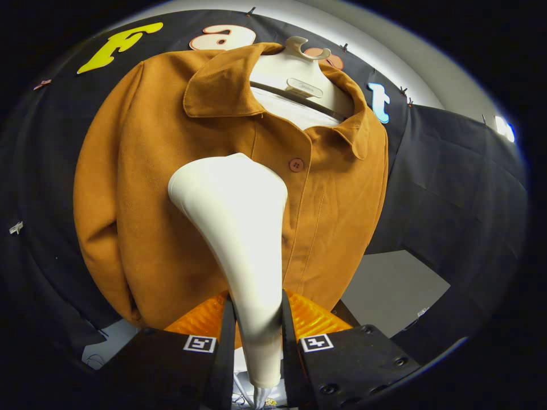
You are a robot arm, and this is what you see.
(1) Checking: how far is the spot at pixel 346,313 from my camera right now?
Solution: That's 28.4 centimetres.
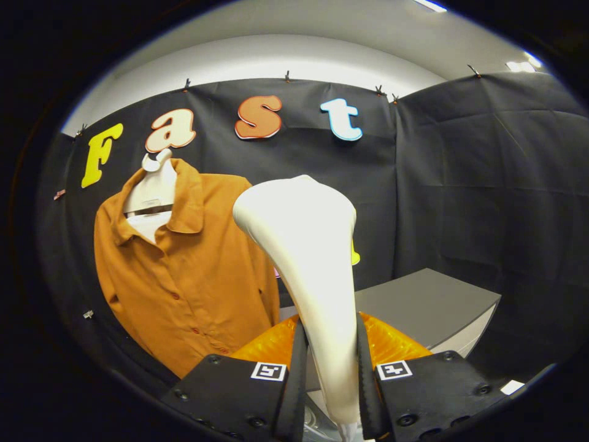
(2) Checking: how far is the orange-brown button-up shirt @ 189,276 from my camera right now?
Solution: That's 32.8 centimetres.
